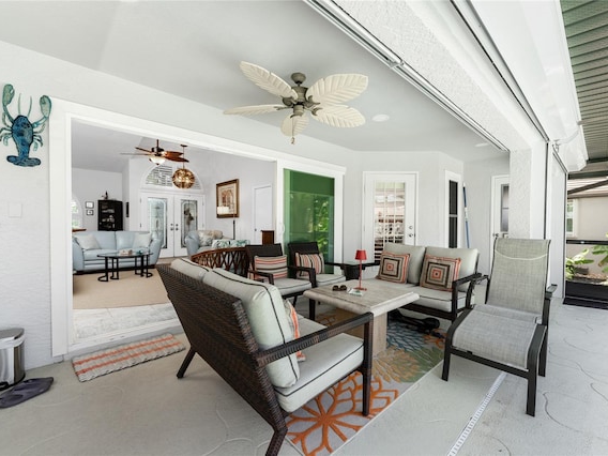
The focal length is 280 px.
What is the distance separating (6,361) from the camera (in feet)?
7.03

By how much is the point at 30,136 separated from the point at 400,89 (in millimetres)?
3248

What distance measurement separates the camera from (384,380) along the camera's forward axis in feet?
6.93

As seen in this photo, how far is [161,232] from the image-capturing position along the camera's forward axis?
28.2 ft

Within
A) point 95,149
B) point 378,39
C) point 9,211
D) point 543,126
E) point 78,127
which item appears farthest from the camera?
point 95,149

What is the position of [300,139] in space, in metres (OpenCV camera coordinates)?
(-0.05, -1.40, 4.39)

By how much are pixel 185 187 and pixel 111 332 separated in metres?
5.50

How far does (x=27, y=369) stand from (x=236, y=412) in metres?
1.89

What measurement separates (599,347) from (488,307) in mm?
1225

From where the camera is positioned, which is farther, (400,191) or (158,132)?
(400,191)

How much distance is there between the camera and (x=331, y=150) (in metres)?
4.83

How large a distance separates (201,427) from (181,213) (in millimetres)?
8070

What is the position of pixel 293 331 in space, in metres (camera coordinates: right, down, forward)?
(-0.05, 0.59, 1.57)

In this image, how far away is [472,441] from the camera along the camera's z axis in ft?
4.87

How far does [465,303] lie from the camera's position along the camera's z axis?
2826 millimetres

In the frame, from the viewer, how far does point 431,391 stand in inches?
77.0

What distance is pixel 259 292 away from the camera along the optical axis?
1.28 meters

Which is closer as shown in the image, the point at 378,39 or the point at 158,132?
the point at 378,39

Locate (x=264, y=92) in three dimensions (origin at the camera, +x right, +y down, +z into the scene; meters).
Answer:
(-0.41, -1.44, 2.95)

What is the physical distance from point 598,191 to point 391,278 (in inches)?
181

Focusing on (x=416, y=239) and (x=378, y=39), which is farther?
(x=416, y=239)

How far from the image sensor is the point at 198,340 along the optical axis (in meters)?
1.87

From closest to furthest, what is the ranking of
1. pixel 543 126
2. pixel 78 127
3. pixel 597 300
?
1. pixel 543 126
2. pixel 597 300
3. pixel 78 127
